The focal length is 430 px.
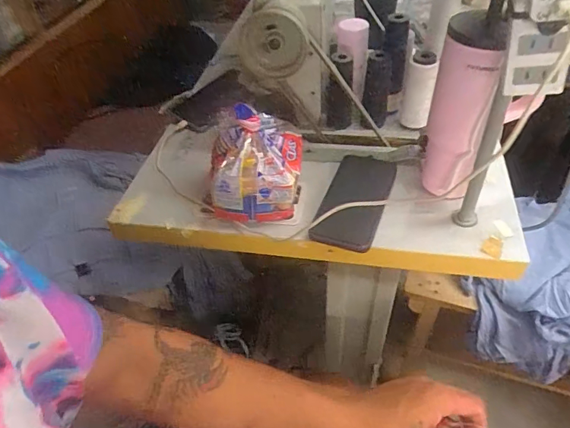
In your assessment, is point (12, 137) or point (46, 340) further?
point (12, 137)

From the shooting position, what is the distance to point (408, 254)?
20.23 inches

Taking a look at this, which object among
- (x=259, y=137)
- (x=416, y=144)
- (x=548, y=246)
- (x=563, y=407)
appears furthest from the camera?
(x=563, y=407)

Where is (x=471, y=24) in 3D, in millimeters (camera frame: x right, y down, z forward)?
(195, -198, 444)

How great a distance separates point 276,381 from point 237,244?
0.189m

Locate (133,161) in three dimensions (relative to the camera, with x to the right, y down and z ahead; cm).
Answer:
(-33.8, -11.8, 95.3)

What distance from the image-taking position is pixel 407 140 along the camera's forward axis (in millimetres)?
649

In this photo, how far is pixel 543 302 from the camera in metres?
0.696

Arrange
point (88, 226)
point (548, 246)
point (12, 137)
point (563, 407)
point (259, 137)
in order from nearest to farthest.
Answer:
point (259, 137) < point (548, 246) < point (88, 226) < point (563, 407) < point (12, 137)

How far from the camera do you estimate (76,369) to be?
0.326 metres

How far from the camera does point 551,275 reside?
716 mm

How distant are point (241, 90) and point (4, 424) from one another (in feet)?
1.803

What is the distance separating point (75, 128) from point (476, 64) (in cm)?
110.5

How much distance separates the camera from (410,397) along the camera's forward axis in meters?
0.426

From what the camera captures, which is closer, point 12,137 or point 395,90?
point 395,90

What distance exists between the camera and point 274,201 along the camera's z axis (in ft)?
1.755

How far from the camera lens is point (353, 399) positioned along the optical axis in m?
0.449

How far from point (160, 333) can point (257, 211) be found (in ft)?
0.634

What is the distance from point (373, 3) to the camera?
77.4 cm

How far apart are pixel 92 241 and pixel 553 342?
2.794 ft

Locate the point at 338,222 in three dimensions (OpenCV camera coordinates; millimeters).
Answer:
(65, 10, 518)

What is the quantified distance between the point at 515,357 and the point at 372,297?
0.278 metres

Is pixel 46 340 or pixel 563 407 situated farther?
pixel 563 407
